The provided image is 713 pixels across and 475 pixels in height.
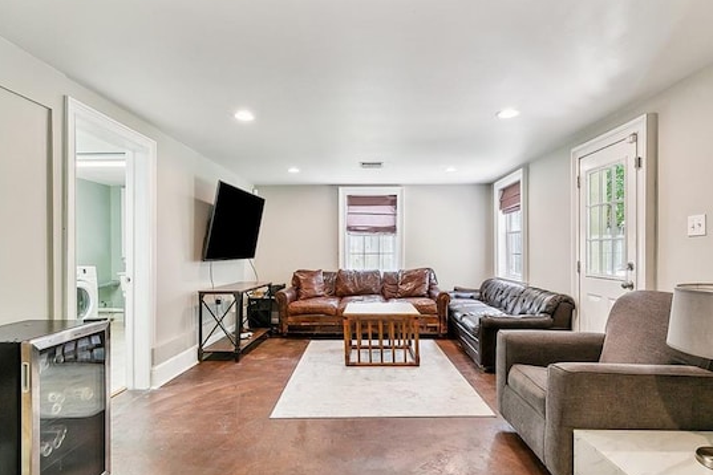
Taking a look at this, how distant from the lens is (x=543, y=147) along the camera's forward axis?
3.97m

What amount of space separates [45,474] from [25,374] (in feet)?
1.60

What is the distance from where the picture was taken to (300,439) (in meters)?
2.29

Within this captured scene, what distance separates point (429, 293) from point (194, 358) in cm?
331

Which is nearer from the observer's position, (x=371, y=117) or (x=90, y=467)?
(x=90, y=467)

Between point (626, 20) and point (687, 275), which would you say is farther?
point (687, 275)

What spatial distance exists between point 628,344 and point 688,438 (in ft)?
1.94

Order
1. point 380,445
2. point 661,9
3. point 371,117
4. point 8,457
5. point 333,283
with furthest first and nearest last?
point 333,283 → point 371,117 → point 380,445 → point 661,9 → point 8,457

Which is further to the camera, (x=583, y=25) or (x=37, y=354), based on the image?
(x=583, y=25)

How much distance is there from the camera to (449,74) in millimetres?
2263

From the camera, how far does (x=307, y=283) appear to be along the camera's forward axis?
5.68 m

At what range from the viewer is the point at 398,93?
2533 mm

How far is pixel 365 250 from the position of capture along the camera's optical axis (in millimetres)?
6277

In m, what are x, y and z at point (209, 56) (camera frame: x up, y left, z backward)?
(0.96, 0.78, -2.04)

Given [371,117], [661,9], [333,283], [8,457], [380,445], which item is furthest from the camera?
[333,283]

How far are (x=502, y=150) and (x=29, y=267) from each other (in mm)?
4028

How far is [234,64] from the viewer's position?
7.00 ft

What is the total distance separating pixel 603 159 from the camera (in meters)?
3.15

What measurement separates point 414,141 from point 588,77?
158 cm

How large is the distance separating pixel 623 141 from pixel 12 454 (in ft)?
13.0

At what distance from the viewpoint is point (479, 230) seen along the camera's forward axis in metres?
6.14

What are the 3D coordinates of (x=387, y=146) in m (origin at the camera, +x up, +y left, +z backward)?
(0.91, -0.30, -3.87)

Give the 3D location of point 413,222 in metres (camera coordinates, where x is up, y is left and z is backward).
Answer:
(0.24, -0.92, -6.18)
